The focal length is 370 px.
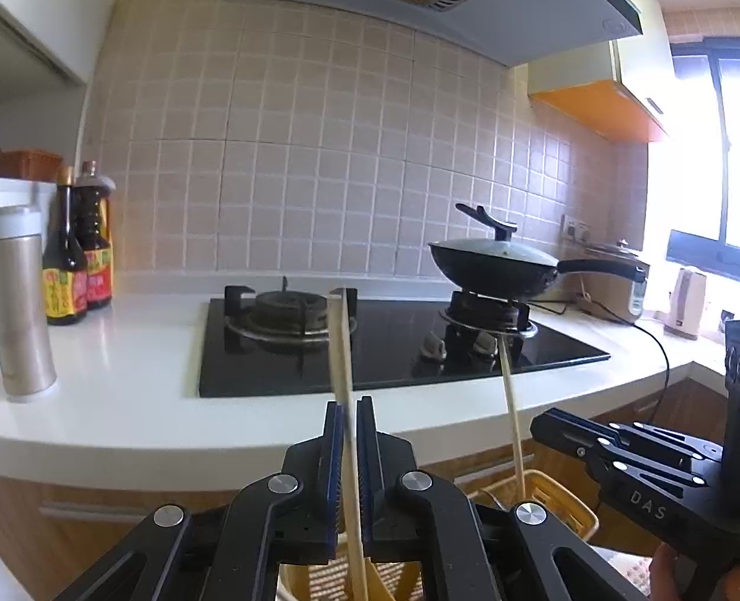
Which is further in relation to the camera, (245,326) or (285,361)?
(245,326)

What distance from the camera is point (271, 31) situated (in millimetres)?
678

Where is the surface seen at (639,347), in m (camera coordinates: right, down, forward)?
(0.655, 0.102, 0.703)

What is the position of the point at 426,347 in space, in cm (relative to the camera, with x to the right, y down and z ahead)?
(7.9, 6.5, 50.5)

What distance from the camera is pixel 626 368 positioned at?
1.832ft

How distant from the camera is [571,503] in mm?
182

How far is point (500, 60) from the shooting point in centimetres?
90.4

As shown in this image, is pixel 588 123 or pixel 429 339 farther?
pixel 588 123

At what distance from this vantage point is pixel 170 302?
0.649m

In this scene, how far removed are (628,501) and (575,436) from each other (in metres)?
0.064

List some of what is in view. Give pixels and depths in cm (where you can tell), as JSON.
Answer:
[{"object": "black hob", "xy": [387, 344], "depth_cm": 55.1}, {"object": "wooden chopstick", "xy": [345, 380]}, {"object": "white counter", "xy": [125, 380], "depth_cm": 33.4}, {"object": "steel flask", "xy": [21, 308]}]

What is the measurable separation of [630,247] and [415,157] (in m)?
0.960

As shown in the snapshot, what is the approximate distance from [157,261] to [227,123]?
1.146ft

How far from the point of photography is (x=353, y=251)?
2.938 ft

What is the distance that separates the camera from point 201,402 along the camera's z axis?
1.065 feet

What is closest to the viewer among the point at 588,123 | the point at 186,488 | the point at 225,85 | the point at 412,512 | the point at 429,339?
the point at 412,512

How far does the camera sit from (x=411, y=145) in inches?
34.79

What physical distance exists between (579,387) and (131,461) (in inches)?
21.70
